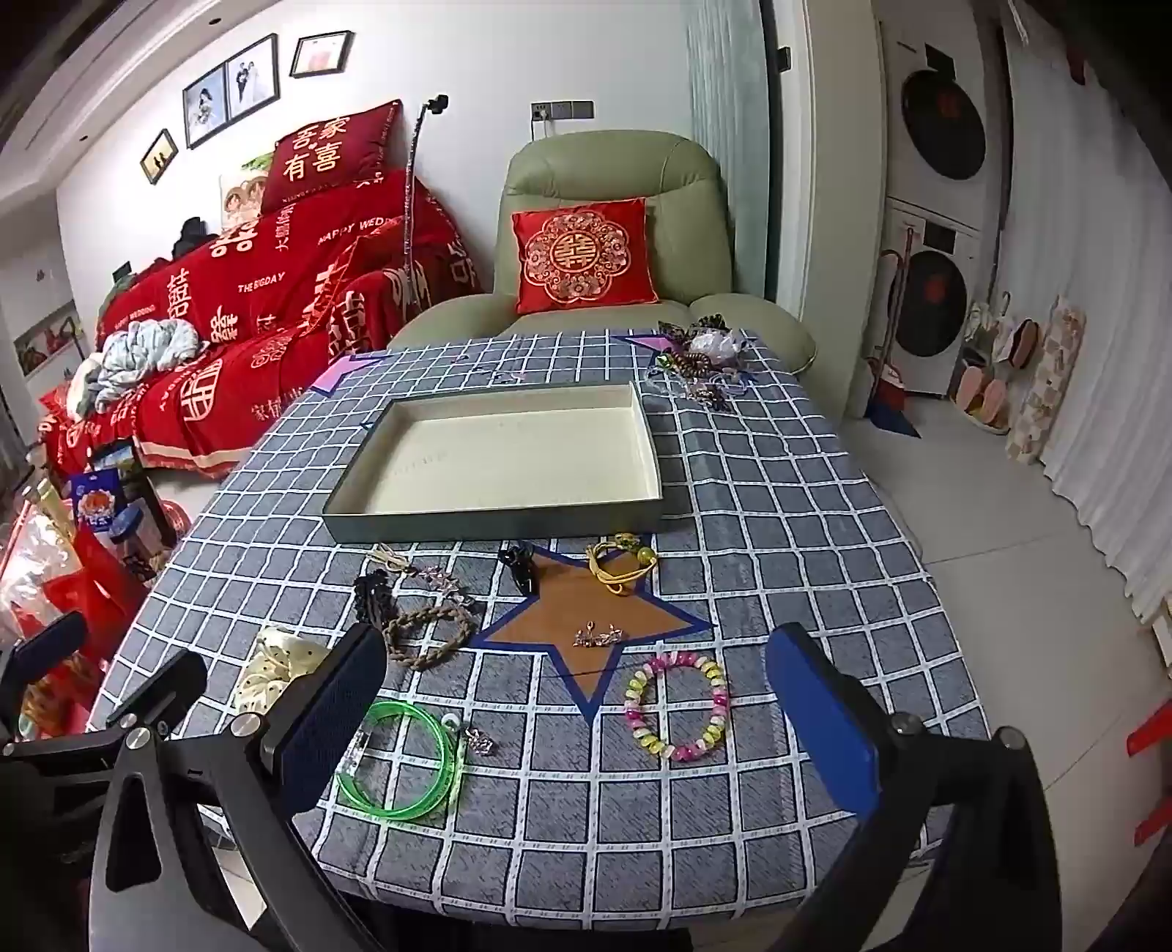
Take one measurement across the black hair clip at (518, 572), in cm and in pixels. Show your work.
True size ≈ 3.8 cm
Edges: (512, 545), (524, 595)
Size in pixels = √((524 − 512)² + (595 − 545)²) = 51 px
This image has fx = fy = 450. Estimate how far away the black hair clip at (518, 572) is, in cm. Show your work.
Depth = focal length × true size ÷ size in pixels = 450 × 3.8 ÷ 51 = 33.5 cm
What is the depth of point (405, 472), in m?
0.44
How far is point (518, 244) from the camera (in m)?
1.22
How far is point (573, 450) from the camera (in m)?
0.45
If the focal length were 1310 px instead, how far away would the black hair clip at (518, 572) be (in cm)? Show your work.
Depth = focal length × true size ÷ size in pixels = 1310 × 3.8 ÷ 51 = 97.6 cm
